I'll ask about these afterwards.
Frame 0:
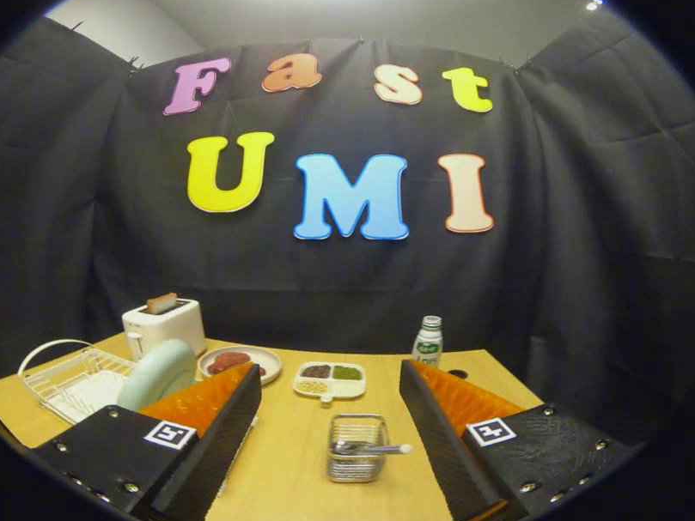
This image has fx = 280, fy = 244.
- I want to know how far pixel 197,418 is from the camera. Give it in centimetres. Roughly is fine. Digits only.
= 8
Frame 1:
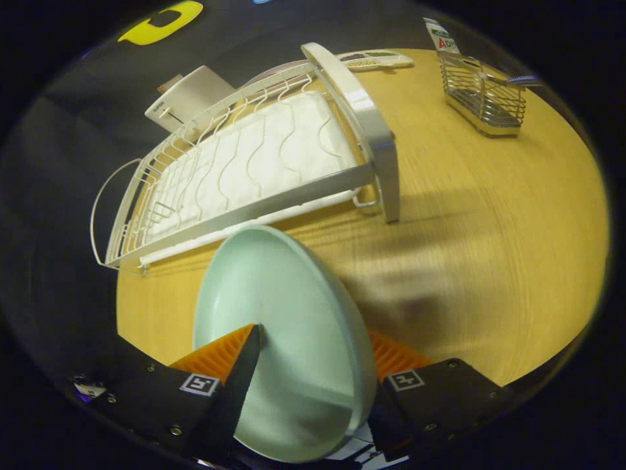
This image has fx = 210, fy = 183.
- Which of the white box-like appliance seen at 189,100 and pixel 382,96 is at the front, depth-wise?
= pixel 382,96
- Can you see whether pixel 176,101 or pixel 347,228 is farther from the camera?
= pixel 176,101
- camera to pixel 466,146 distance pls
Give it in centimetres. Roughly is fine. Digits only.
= 16
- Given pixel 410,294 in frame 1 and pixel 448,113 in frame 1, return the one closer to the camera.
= pixel 410,294 in frame 1
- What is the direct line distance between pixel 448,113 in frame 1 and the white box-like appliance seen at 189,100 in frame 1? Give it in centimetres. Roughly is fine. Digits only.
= 45
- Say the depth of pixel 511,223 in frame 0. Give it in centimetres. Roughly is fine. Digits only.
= 84
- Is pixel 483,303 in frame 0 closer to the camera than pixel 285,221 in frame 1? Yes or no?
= no
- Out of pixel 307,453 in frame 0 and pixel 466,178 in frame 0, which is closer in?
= pixel 307,453 in frame 0
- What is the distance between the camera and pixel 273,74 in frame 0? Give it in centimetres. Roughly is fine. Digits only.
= 85
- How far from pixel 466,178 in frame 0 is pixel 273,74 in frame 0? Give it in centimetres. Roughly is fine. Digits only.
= 87
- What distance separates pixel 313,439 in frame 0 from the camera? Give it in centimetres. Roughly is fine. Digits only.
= 38
